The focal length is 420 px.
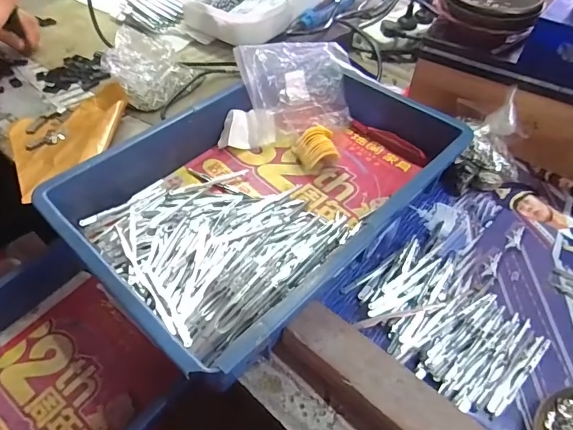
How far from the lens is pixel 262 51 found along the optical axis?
0.550 metres

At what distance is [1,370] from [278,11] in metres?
0.712

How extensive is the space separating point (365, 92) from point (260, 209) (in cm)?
25.6

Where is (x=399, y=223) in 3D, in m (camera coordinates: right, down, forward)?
(0.138, 0.010, 0.517)

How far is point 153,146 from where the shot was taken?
19.95 inches

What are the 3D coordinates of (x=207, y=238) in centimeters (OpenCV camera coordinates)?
(-8.5, 2.5, 44.2)

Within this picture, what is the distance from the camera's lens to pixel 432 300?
1.399 feet

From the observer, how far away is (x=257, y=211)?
0.493m

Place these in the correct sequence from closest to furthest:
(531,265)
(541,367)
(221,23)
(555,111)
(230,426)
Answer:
1. (541,367)
2. (531,265)
3. (555,111)
4. (221,23)
5. (230,426)

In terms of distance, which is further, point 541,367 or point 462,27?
point 462,27

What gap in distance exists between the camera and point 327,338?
0.380 metres

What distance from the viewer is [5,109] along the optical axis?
0.641 metres

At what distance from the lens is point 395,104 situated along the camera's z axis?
0.600m

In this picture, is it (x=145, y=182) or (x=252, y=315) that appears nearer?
(x=252, y=315)

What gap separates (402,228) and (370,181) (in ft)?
0.268

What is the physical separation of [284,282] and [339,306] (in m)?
0.082

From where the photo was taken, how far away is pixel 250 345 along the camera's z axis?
1.061ft

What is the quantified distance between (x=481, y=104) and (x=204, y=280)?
0.426 meters

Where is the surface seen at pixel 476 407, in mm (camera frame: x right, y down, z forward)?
(168, 171, 375)

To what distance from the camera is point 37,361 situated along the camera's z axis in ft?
1.798

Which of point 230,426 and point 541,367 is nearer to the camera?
point 541,367

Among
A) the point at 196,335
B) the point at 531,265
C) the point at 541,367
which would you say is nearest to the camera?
the point at 196,335

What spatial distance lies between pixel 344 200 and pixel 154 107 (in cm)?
33.7
